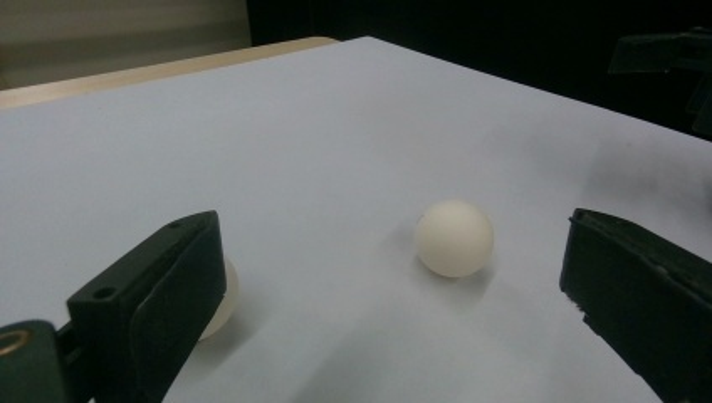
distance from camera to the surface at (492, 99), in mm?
413mm
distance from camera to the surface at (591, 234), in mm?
76mm
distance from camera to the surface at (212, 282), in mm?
81mm
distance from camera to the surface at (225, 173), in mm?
248mm
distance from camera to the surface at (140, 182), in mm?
231mm
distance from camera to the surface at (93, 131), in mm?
272mm
